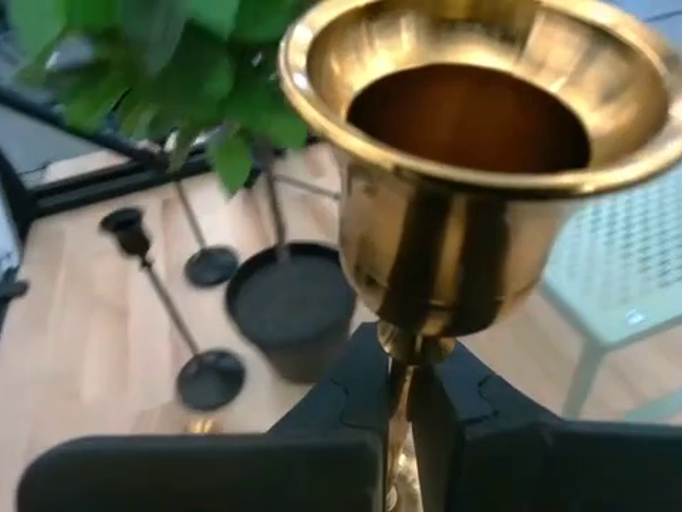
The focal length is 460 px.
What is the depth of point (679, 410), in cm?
39.5
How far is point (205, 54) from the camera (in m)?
0.183
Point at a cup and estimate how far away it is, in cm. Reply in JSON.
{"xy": [488, 128], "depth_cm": 8.4}
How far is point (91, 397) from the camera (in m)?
0.466
